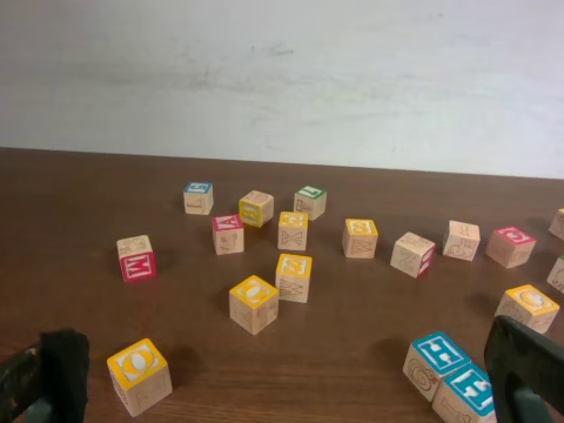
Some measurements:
Measured across, the wooden block at (253,299) comes to 1.8 inches.
